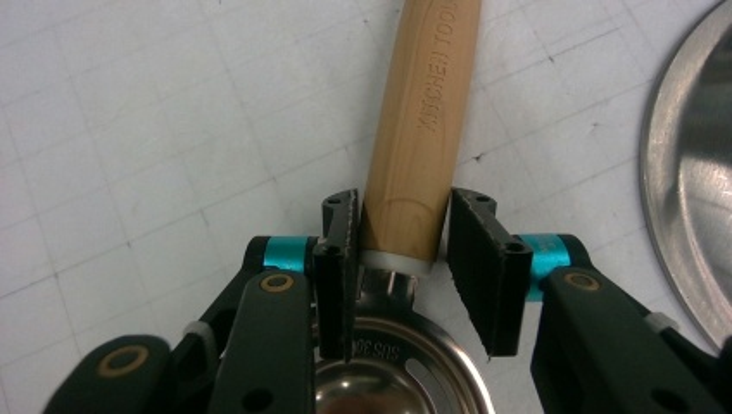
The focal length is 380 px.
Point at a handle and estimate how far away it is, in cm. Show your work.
Location: (423, 104)
Edges: (378, 124), (459, 140)
Apparent size = sqrt((459 - 378)^2 + (140 - 124)^2) = 83 px
True size: about 2.1 cm
Depth = focal length * true size / apparent size = 380 * 2.1 / 83 = 9.6 cm
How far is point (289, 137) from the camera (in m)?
0.116
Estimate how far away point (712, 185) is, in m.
0.105
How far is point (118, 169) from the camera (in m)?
0.117
